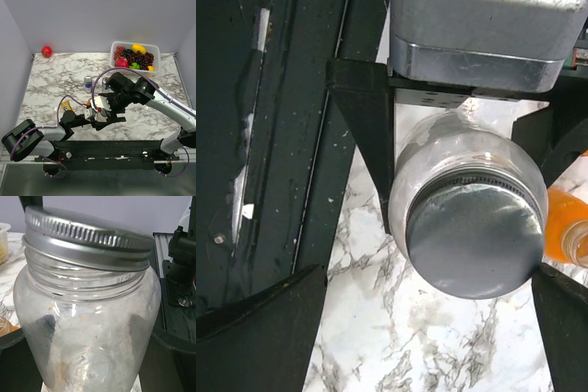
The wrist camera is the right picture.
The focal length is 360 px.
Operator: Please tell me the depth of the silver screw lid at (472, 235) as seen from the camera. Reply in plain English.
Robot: The camera is separated from the silver screw lid at (472, 235) by 13.8 centimetres.
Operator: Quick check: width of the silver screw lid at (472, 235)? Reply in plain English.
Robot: To grasp the silver screw lid at (472, 235), the gripper must open about 5.3 centimetres.
